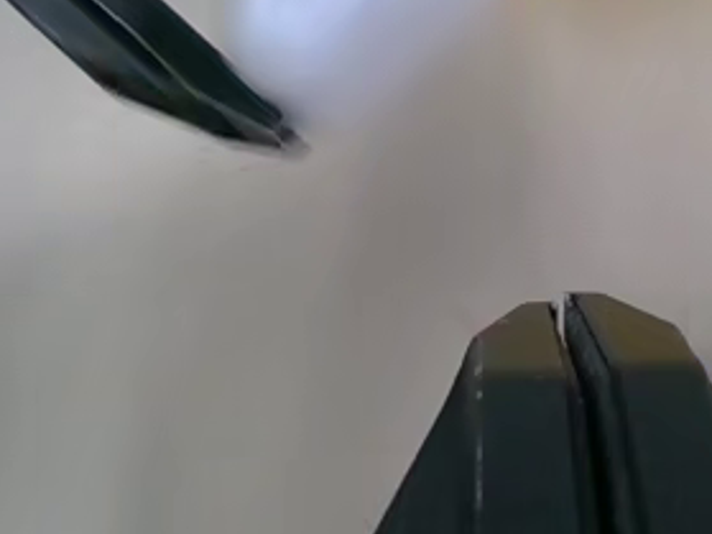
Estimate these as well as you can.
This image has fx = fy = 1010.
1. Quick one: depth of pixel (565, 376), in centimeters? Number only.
7.3
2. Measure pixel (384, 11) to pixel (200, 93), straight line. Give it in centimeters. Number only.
3.2
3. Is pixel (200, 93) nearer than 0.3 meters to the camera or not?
yes
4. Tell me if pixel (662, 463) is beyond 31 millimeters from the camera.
yes
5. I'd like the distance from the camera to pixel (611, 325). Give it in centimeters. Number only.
8.1
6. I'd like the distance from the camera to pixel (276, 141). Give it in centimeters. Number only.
16.6
